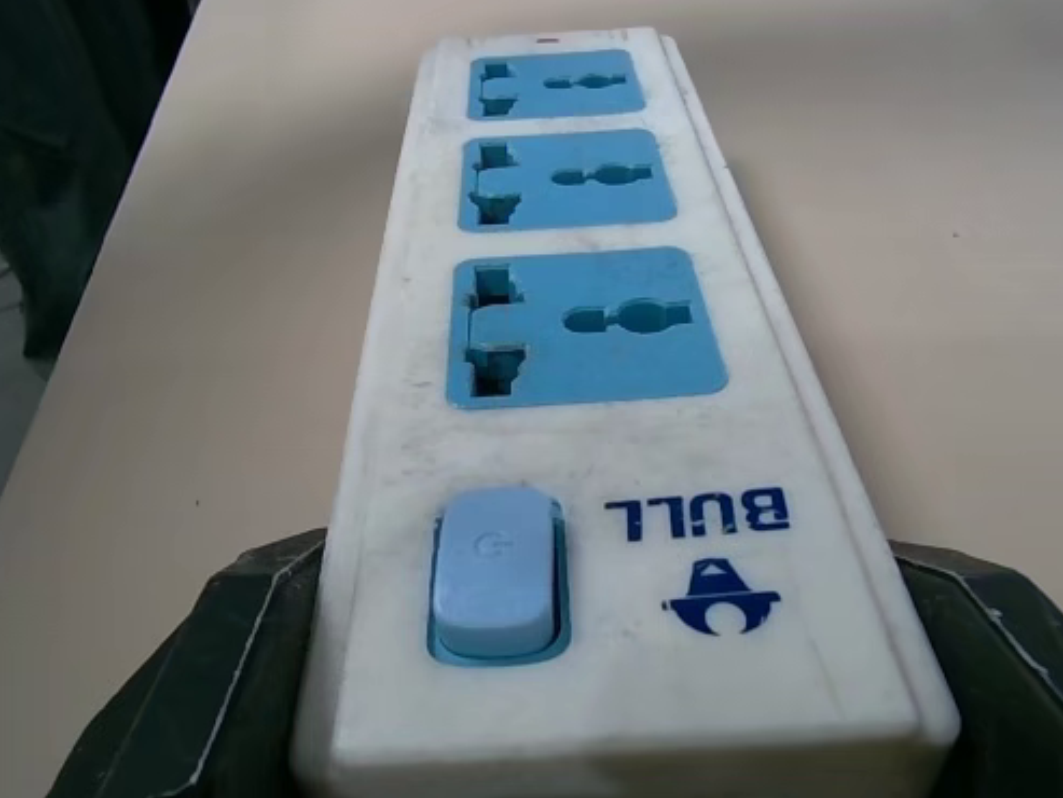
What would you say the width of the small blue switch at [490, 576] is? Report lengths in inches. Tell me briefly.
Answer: Around 0.5 inches across.
